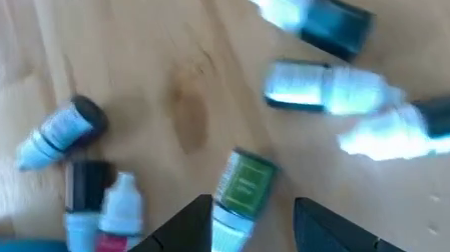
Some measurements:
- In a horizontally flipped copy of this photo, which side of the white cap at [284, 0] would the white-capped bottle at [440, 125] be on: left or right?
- Left
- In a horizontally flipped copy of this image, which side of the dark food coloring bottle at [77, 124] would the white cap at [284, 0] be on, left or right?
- Left
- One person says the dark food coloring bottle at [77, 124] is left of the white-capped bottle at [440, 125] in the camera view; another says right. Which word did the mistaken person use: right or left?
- Right
